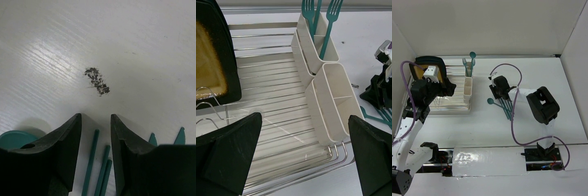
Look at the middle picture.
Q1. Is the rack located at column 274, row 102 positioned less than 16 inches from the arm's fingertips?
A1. yes

